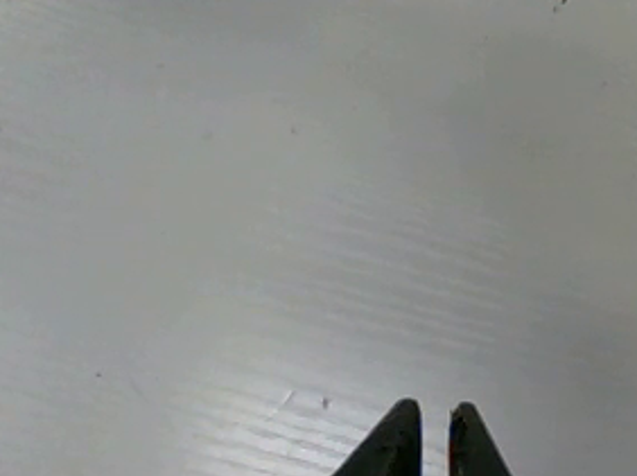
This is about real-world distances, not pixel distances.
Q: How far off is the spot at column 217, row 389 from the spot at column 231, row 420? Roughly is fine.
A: 11 mm
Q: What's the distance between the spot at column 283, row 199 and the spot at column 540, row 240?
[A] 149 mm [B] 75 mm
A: B
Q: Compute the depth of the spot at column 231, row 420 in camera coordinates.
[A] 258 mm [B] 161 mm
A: A
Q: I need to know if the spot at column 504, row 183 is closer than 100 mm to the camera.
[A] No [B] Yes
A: A
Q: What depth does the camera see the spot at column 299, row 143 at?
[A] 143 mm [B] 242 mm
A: B
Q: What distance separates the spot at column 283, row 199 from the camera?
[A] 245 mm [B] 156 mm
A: A
